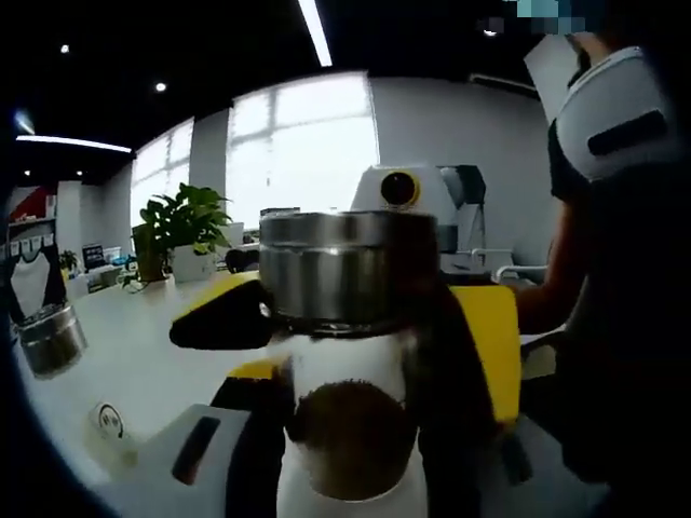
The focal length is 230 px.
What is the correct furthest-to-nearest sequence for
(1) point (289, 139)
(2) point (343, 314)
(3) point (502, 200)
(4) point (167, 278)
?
1. (1) point (289, 139)
2. (3) point (502, 200)
3. (4) point (167, 278)
4. (2) point (343, 314)

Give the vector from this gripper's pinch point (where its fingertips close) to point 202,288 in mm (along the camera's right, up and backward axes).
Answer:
(-444, -42, -439)

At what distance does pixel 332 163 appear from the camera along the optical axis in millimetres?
2130

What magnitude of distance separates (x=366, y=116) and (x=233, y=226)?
1712 millimetres

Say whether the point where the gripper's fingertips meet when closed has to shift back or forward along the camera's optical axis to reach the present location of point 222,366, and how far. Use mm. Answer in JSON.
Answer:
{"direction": "forward", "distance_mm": 82}

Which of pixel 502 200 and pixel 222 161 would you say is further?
pixel 222 161

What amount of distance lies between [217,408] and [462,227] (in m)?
1.753

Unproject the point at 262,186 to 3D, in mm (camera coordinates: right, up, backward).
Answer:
(-964, 764, -2214)

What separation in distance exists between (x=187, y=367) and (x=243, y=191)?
8.004ft

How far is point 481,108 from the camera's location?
5.766 ft

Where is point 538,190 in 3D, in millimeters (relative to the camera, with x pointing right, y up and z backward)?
(2032, 737, -1797)

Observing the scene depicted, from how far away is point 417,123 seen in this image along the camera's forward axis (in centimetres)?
187.6

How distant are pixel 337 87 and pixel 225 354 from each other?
2631 mm

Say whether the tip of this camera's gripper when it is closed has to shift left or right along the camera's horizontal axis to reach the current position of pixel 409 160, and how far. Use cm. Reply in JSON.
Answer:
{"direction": "right", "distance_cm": 53.3}

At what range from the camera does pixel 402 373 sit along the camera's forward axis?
70mm

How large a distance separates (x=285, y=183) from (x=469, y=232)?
5.880ft

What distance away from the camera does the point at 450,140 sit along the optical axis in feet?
6.117

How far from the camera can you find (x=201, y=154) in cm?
214.0

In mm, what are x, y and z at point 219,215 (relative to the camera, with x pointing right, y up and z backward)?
(-502, 159, -740)

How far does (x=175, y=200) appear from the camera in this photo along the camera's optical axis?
62.2cm

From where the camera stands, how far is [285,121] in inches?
82.20

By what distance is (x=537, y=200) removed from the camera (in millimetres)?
1812

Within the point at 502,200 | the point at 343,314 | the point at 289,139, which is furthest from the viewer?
the point at 289,139

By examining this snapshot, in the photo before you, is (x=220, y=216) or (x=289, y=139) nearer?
(x=220, y=216)

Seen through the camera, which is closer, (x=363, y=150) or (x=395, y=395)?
(x=395, y=395)

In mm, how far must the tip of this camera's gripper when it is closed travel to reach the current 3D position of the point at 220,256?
953

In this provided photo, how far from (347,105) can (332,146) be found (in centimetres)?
50.9
